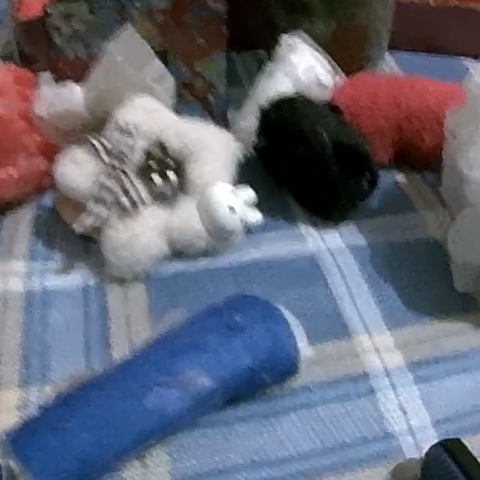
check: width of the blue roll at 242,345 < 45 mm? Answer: yes
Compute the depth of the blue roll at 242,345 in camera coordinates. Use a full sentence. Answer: From the lens, the blue roll at 242,345 is about 12.0 cm away.
